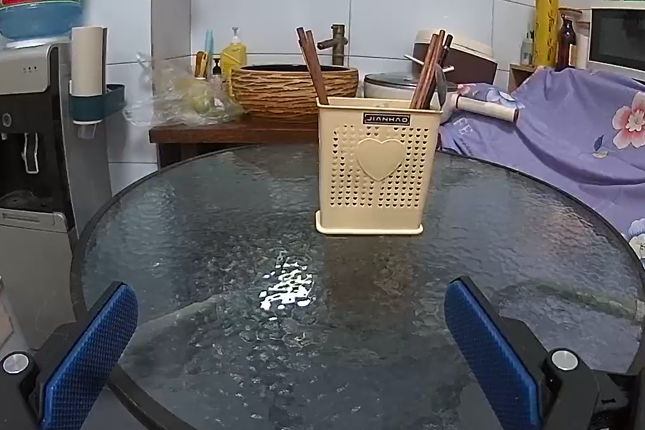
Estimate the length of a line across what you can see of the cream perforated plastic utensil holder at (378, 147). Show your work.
Real span ≈ 13.3 cm
Opposite edges: (319, 165), (431, 167)
Span in pixels = √((431 - 319)² + (167 - 165)²) = 112 px
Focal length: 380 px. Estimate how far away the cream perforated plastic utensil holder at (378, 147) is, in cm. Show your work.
Distance from the camera = focal length × real span / span in pixels = 380 × 13.3 / 112 = 45.1 cm
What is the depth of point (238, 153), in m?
0.784
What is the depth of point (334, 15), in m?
1.336
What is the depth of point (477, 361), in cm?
8.4
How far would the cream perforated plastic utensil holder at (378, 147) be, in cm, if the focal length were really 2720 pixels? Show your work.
Distance from the camera = focal length × real span / span in pixels = 2720 × 13.3 / 112 = 323.0 cm
